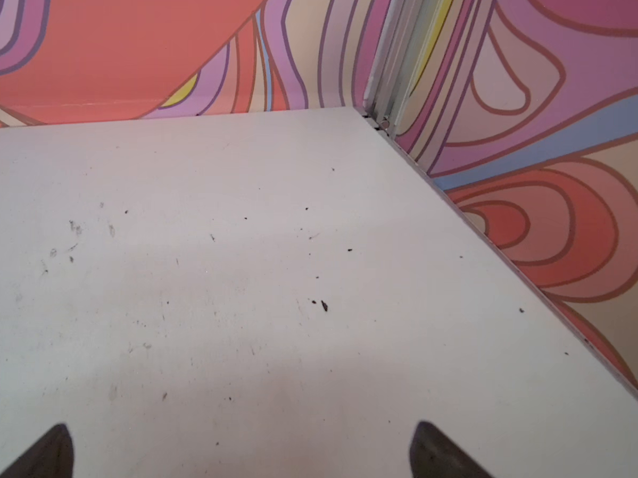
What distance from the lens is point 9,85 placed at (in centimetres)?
30.5

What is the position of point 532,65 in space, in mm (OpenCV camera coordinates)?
(166, -132, 337)

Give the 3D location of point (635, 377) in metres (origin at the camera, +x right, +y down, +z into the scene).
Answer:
(0.213, 0.090, 0.307)

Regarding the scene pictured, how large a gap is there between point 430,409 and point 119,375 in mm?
162

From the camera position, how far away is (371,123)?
1.517ft

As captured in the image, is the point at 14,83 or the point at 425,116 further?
the point at 425,116

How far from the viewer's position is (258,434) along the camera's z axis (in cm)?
17.0

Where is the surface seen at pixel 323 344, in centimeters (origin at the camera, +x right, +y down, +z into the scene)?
(0.0, 5.7, 21.3)

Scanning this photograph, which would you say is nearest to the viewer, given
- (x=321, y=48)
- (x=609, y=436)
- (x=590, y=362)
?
(x=609, y=436)

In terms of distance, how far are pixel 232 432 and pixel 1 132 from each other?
341 millimetres

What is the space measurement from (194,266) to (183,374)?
72mm

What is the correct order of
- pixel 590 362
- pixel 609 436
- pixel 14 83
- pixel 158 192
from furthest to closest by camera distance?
pixel 14 83
pixel 158 192
pixel 590 362
pixel 609 436

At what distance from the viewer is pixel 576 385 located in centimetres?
23.5

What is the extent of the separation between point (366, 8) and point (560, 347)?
1.167 ft

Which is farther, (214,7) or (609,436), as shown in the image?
(214,7)

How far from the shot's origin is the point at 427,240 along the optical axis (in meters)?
0.297

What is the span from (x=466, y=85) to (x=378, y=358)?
29.4cm

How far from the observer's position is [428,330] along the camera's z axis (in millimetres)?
237

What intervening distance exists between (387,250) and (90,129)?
0.297 m

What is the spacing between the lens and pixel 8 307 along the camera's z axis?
17.7 centimetres

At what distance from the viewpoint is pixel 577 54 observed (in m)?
0.307

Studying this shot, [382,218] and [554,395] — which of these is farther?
[382,218]

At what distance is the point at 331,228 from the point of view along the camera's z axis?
285 mm
